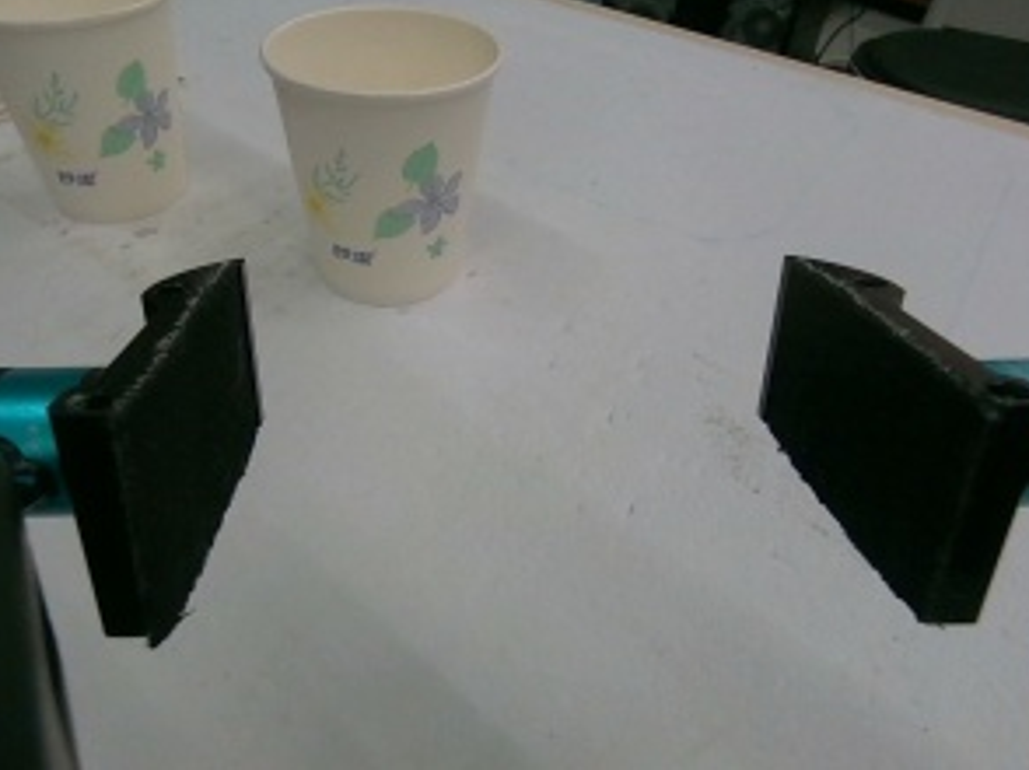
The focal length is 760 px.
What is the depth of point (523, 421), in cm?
22.6
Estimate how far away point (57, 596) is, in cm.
18.0
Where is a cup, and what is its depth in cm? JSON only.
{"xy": [383, 71], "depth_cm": 26.1}
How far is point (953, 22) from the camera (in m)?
1.535
